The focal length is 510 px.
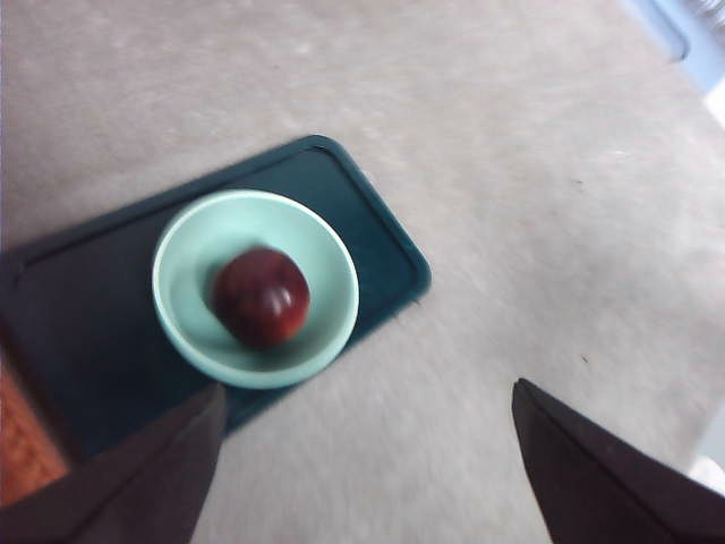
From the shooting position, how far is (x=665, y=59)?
73.9cm

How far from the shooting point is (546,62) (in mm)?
619

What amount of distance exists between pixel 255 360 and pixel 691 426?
0.406 metres

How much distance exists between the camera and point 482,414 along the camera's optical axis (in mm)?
397

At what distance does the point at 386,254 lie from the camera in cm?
41.9

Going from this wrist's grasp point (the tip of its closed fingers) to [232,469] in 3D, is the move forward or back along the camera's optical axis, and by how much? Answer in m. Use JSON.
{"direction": "forward", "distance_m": 0.193}

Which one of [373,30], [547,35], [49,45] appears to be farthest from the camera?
[547,35]

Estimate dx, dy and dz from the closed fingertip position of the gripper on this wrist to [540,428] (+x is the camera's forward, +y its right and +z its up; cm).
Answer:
(-2.0, 3.3, -0.2)

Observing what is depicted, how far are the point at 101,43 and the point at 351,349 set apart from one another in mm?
304

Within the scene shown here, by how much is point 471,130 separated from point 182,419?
1.557 feet

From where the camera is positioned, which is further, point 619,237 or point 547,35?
point 547,35

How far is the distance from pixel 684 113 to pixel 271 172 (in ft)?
1.953

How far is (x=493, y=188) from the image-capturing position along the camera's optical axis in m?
0.500

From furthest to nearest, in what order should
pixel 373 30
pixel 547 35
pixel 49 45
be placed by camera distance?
pixel 547 35 > pixel 373 30 > pixel 49 45

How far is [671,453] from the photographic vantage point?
1.488ft

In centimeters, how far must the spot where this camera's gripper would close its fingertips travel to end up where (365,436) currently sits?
24.7

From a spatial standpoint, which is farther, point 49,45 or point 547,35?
point 547,35

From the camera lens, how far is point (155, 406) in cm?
31.0

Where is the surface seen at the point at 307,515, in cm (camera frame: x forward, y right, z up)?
(32.2, -4.0, -15.1)

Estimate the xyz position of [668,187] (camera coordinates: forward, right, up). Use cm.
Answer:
(61.3, 35.3, 10.1)

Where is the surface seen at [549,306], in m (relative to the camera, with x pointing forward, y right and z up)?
(0.467, 0.162, -0.031)

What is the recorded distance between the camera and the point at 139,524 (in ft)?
0.282

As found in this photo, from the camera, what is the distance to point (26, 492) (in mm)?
223

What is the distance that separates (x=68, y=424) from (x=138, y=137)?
0.674ft

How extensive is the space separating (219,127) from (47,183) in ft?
0.421

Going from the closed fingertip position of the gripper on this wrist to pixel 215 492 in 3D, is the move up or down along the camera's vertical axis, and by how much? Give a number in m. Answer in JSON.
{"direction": "down", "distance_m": 0.101}
